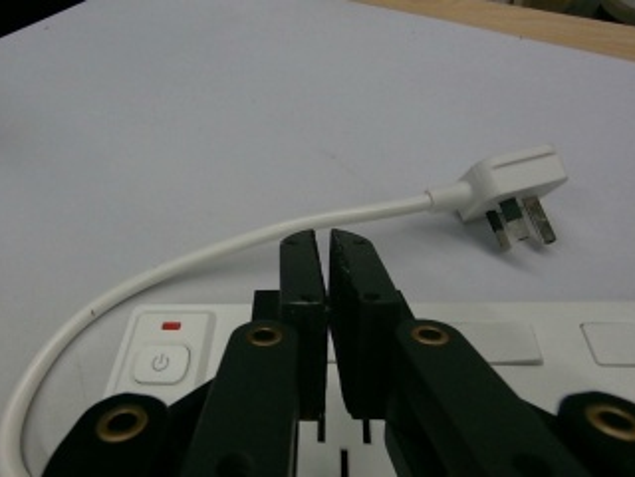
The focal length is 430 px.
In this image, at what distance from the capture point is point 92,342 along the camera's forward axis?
0.555ft

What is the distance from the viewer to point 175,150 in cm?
25.2

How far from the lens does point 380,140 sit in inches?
9.60

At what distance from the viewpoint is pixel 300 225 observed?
0.178m

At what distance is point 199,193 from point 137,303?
0.070m

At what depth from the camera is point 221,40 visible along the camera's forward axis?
1.127 feet

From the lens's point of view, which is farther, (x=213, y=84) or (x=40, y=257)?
(x=213, y=84)

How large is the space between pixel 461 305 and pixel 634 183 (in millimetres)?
127

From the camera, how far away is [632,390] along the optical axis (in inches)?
4.90

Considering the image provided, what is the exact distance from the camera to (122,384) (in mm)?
132

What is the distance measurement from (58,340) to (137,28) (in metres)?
0.318

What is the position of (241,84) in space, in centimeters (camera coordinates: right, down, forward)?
(-5.3, -10.7, 29.6)

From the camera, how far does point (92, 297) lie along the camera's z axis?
0.185 meters

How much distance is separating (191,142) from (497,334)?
0.650 feet

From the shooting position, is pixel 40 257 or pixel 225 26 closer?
pixel 40 257

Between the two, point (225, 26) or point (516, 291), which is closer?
point (516, 291)

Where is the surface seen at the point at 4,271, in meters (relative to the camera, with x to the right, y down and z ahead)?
(-0.152, 0.016, 0.198)

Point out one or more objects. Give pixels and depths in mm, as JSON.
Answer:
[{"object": "plug", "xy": [514, 185], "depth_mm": 171}]
